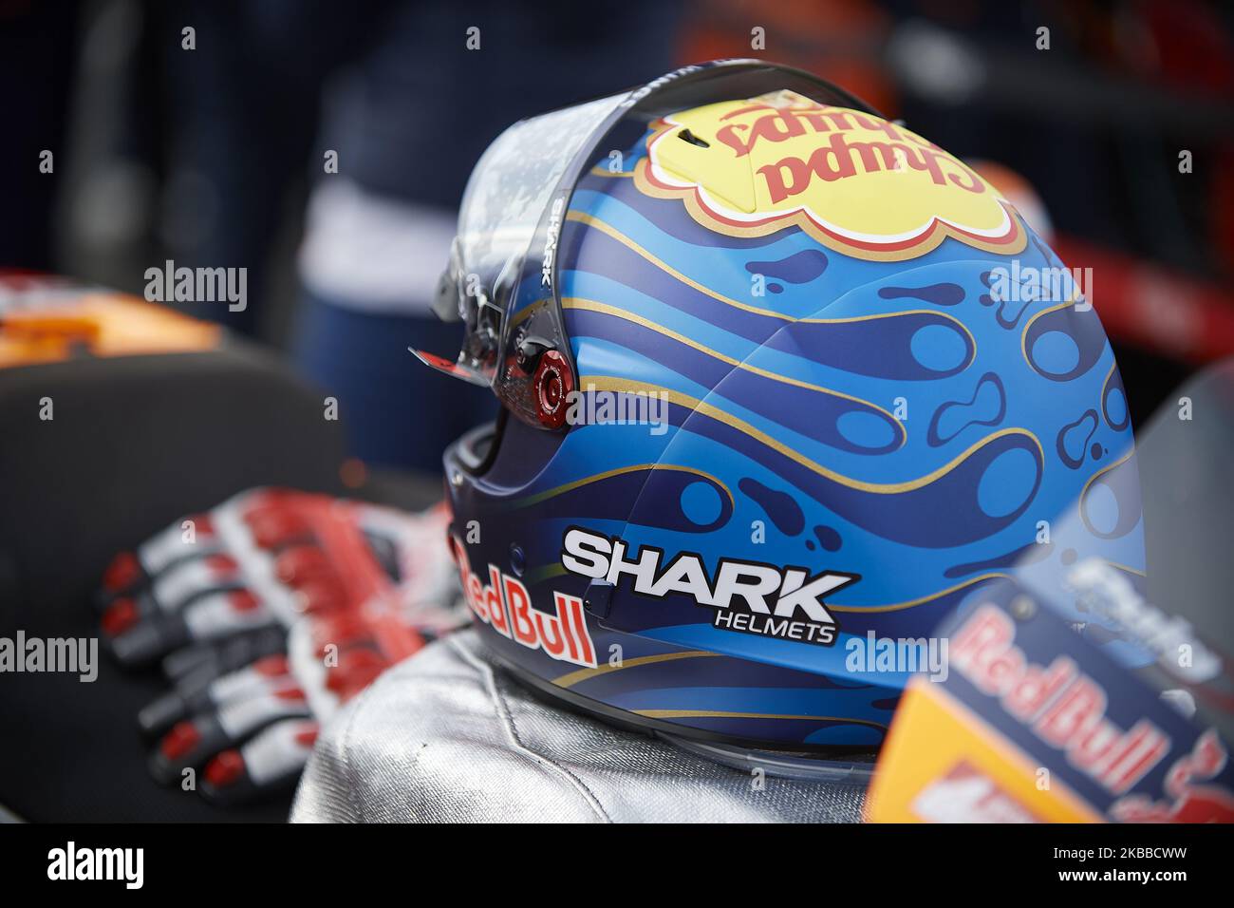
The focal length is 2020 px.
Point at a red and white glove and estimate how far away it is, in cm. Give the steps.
Location: (252, 617)
Endpoints: (139, 717), (447, 517)
Size in the image = √((447 - 139)² + (717 - 517)²) = 367 px
Actual size ≈ 20.0 cm
Distance from the camera = focal length · actual size / size in the image = 2020 · 20.0 / 367 = 110.1 cm
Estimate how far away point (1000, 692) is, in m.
0.693
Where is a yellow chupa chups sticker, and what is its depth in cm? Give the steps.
Location: (823, 177)
Endpoints: (649, 143), (1019, 221)
Size in the image = √((1019 - 649)² + (221 - 143)²) = 378 px
Actual size ≈ 15.8 cm
Distance from the camera = focal length · actual size / size in the image = 2020 · 15.8 / 378 = 84.4 cm
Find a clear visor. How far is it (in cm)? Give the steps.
Location: (509, 224)
Endpoints: (464, 377), (555, 110)
Size in the image = √((555 - 464)² + (377 - 110)²) = 282 px
Actual size ≈ 12.3 cm
Distance from the camera = focal length · actual size / size in the image = 2020 · 12.3 / 282 = 88.1 cm
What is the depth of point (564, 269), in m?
0.846
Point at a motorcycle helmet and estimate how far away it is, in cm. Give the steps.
Location: (757, 406)
Endpoints: (457, 238), (1138, 575)
Size in the image = √((1138 - 457)² + (575 - 238)²) = 760 px
Actual size ≈ 31.2 cm
Distance from the camera = focal length · actual size / size in the image = 2020 · 31.2 / 760 = 82.9 cm
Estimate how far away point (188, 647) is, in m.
1.094
